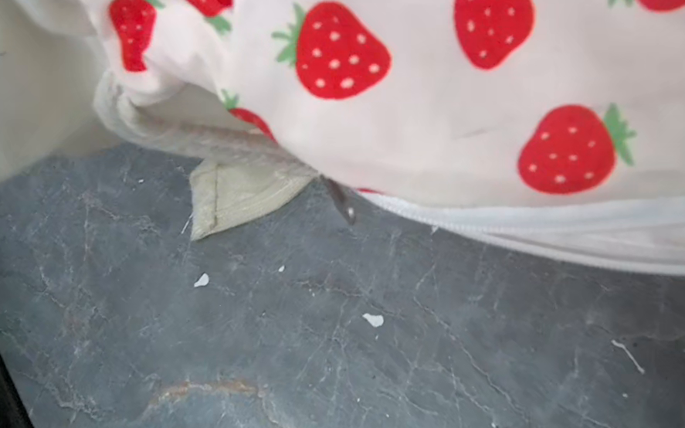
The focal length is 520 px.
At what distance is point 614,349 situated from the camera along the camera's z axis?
218 mm

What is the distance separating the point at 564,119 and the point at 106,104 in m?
0.108

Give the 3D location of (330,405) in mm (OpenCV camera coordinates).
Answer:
(-5, 88, 268)

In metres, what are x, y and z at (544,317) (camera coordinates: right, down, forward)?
(0.092, 0.043, 0.234)

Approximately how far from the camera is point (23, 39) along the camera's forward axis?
116 millimetres

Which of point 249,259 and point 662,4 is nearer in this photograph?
point 662,4

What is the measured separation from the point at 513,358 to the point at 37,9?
0.701ft

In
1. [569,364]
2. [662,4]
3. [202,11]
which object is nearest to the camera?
[662,4]

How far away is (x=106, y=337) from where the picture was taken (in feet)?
1.145

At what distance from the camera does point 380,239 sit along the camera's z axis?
28.3 cm

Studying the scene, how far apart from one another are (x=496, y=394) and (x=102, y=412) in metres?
0.237

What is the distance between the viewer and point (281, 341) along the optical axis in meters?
0.291

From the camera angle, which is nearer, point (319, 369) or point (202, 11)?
point (202, 11)

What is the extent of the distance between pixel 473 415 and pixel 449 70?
175mm

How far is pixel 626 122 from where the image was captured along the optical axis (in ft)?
0.313

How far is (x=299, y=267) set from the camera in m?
0.300

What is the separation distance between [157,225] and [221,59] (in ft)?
0.870

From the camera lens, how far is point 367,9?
0.107 meters

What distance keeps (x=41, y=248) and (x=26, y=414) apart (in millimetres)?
109

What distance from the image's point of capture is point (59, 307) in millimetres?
378

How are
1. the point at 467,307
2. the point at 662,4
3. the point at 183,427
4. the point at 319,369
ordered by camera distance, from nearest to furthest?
the point at 662,4, the point at 467,307, the point at 319,369, the point at 183,427

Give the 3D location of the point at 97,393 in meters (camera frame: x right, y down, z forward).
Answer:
(-0.150, 0.102, 0.339)
